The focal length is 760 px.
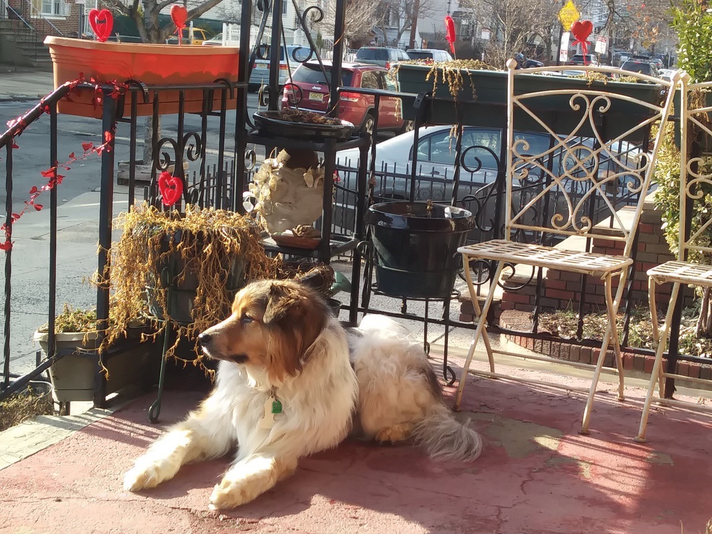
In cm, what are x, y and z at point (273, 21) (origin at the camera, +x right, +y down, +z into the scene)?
(-46, -136, 424)

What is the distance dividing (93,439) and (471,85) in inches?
103

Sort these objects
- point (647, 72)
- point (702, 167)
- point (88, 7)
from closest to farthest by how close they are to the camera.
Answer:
point (702, 167)
point (647, 72)
point (88, 7)

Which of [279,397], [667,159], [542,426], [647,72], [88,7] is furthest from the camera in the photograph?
[88,7]

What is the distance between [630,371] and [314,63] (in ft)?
36.1

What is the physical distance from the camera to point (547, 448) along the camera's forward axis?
3268mm

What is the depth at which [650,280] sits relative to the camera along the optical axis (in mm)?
3275

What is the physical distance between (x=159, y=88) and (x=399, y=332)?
153cm

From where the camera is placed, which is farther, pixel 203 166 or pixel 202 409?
pixel 203 166

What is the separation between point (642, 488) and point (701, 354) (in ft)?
7.26

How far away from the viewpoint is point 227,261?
3.16 metres

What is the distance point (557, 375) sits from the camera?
4336mm

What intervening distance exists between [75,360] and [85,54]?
134cm

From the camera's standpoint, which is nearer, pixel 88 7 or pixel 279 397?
pixel 279 397

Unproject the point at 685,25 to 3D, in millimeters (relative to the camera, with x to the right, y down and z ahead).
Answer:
(1959, -1435, 4547)

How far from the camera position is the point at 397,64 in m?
4.33

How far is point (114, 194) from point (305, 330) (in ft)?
25.5

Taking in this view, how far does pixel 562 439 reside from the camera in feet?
11.0

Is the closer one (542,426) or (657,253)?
(542,426)

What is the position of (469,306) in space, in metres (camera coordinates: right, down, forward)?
(0.87, 0.30, 5.88)

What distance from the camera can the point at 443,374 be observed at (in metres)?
4.14

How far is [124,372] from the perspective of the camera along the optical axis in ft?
11.6

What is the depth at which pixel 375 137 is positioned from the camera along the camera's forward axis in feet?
14.3
